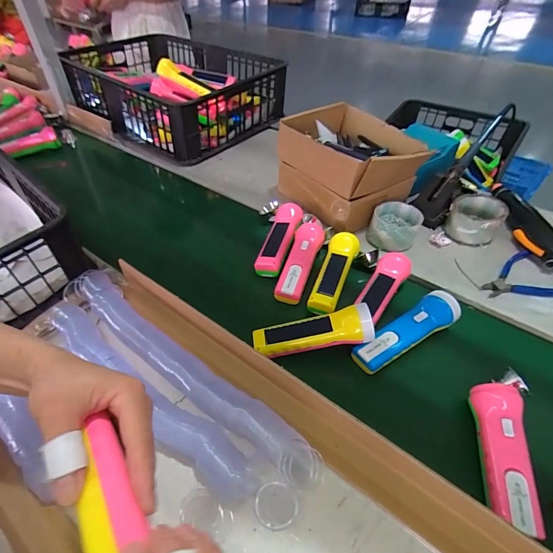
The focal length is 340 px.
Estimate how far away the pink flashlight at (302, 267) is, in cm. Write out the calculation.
Edges: (317, 220), (285, 303)
Real size: about 15.2 cm
Apparent size = sqrt((317 - 285)^2 + (303 - 220)^2) = 89 px
Depth = focal length * real size / apparent size = 340 * 15.2 / 89 = 58.1 cm
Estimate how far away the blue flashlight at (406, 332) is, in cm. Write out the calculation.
Edges: (360, 368), (455, 298)
Real size: about 16.8 cm
Apparent size = sqrt((455 - 360)^2 + (368 - 298)^2) = 118 px
Depth = focal length * real size / apparent size = 340 * 16.8 / 118 = 48.4 cm
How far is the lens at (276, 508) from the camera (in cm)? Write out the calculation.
Edges: (276, 481), (276, 530)
Real size: about 5.4 cm
Apparent size = 530 - 481 = 49 px
Depth = focal length * real size / apparent size = 340 * 5.4 / 49 = 37.5 cm
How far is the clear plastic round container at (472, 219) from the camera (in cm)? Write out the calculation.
Edges: (445, 220), (505, 220)
Real size: about 11.0 cm
Apparent size = 505 - 445 = 60 px
Depth = focal length * real size / apparent size = 340 * 11.0 / 60 = 62.3 cm
